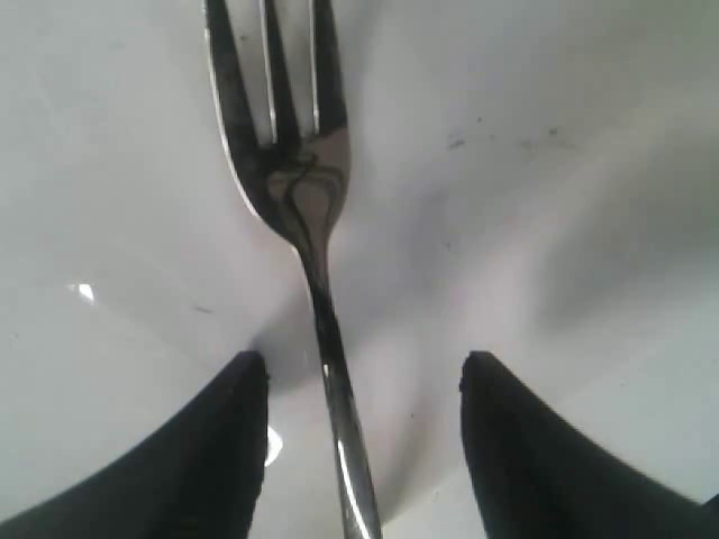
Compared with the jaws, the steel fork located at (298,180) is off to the left.
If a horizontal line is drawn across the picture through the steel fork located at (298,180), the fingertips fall below it.
